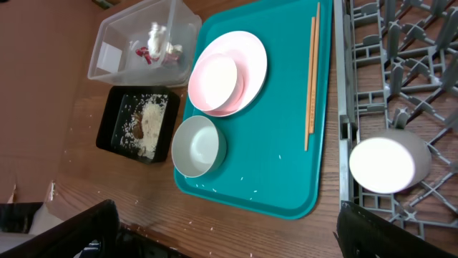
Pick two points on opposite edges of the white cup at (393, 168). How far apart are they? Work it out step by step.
True size ≈ 5.8 cm
Endpoints: (375, 133), (404, 189)
Apparent size = sqrt((404 - 375)^2 + (189 - 133)^2) = 63 px
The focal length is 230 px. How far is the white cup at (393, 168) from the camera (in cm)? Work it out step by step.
Depth = focal length * true size / apparent size = 230 * 5.8 / 63 = 21.2 cm
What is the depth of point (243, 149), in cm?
44.0
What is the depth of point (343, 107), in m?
0.27
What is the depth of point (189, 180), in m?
0.49
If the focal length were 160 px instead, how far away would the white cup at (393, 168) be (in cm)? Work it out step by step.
Depth = focal length * true size / apparent size = 160 * 5.8 / 63 = 14.7 cm
